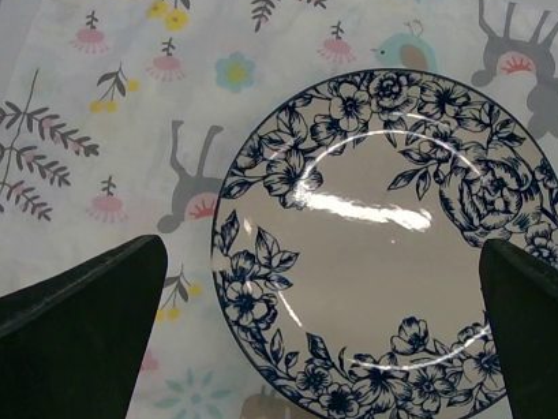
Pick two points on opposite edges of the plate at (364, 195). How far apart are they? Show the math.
Physical size ≈ 21.2 cm
Edges: (300, 404), (470, 89)
Size in pixels = √((470 − 300)² + (404 − 89)²) = 358 px
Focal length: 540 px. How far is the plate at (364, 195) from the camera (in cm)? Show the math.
Depth = focal length × physical size / size in pixels = 540 × 21.2 / 358 = 32.0 cm
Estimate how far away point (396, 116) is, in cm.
33.8
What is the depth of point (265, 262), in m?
0.324
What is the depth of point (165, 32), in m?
0.349
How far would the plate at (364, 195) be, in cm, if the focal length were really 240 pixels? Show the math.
Depth = focal length × physical size / size in pixels = 240 × 21.2 / 358 = 14.2 cm
